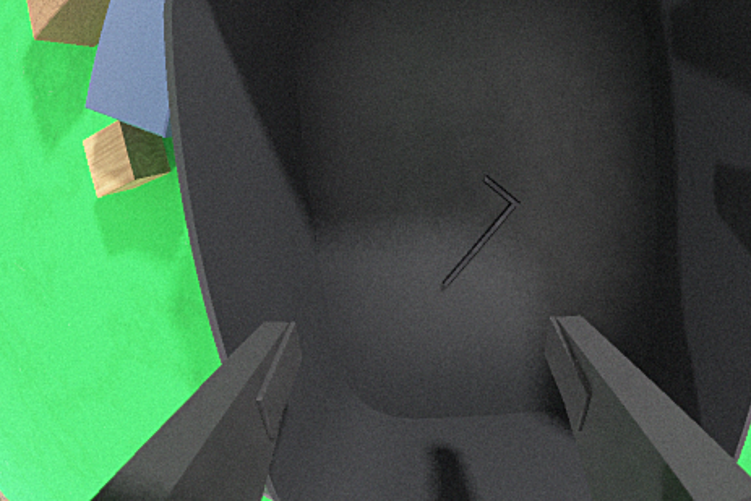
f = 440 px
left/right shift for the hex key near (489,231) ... 2.6 centimetres to the right.
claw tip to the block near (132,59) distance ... 13.7 centimetres.
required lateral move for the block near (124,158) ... Left.
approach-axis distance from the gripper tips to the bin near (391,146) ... 7.9 centimetres.
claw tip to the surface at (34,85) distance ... 26.7 centimetres.
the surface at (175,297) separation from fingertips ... 15.7 centimetres.
